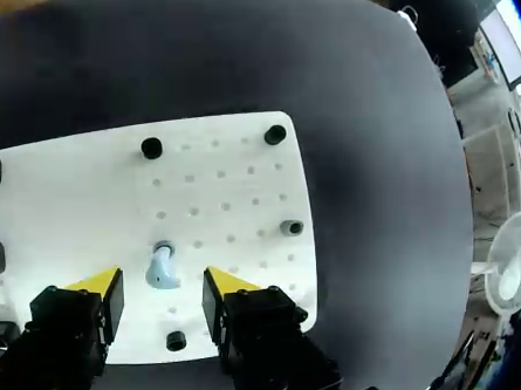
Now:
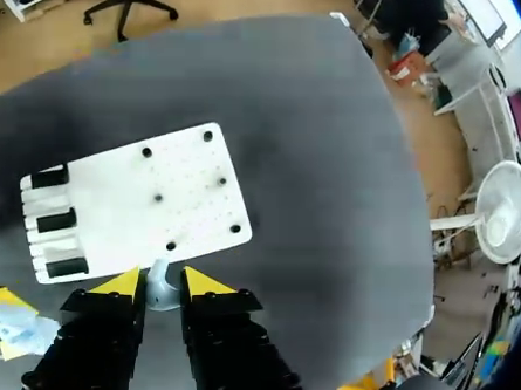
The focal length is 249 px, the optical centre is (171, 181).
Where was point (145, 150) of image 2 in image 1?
[150, 142]
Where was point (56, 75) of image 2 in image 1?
[27, 12]
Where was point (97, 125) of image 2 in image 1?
[66, 86]
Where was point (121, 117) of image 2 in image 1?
[110, 76]
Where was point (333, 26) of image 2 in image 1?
[403, 26]
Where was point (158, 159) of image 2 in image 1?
[172, 165]
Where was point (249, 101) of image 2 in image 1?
[331, 88]
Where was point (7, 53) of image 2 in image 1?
hidden
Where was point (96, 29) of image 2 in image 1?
hidden
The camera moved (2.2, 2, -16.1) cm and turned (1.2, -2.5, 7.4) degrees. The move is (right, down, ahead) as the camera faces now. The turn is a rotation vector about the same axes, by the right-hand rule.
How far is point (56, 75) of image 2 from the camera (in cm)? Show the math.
Match in image 1: (27, 12)
Lens distortion: too large to triangulate
Depth by eye ≈ 36.2 cm
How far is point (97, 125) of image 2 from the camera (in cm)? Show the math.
Match in image 1: (66, 86)
Lens distortion: too large to triangulate
Depth by eye ≈ 33.7 cm
